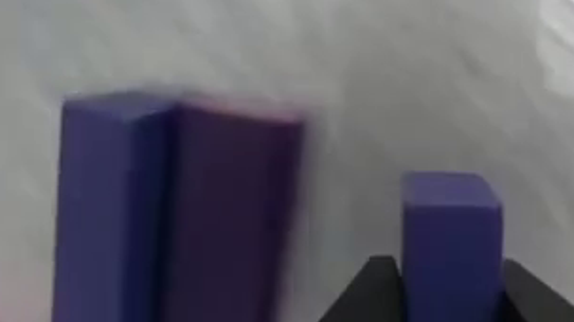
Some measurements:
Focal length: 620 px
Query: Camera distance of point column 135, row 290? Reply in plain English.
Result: Estimated at 12.1 centimeters.
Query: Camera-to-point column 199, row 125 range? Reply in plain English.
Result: 11.8 centimeters.
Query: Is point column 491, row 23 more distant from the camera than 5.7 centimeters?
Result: yes
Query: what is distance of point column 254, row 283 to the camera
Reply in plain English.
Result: Estimated at 12.2 centimeters.
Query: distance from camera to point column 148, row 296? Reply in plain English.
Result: About 12.3 centimeters.
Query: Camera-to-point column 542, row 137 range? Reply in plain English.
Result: That's 11.9 centimeters.
